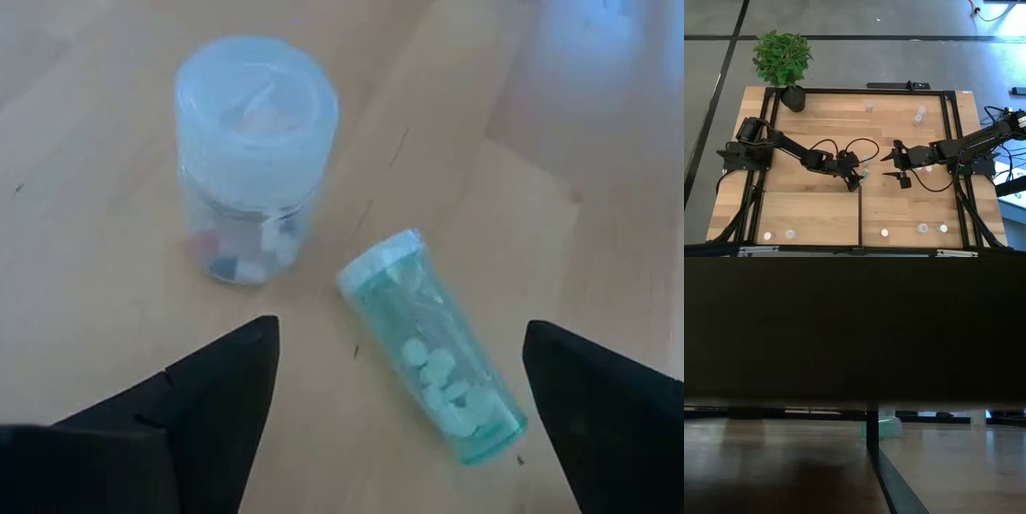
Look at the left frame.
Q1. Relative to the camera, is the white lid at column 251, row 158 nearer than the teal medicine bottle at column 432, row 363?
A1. Yes

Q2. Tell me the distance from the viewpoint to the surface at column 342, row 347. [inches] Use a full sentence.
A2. The camera sees the surface at column 342, row 347 at a depth of 5 in.

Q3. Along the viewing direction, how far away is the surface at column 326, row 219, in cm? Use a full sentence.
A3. Relative to the camera, the surface at column 326, row 219 sits at a depth of 15 cm.

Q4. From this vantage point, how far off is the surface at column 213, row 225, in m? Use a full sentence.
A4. The surface at column 213, row 225 is at a depth of 0.11 m.

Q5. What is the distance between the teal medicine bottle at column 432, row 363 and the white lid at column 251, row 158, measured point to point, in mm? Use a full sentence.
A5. The straight-line distance between the teal medicine bottle at column 432, row 363 and the white lid at column 251, row 158 is 76 mm.

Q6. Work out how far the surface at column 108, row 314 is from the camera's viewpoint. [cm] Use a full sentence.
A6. The distance between the lens and the surface at column 108, row 314 is 13 cm.

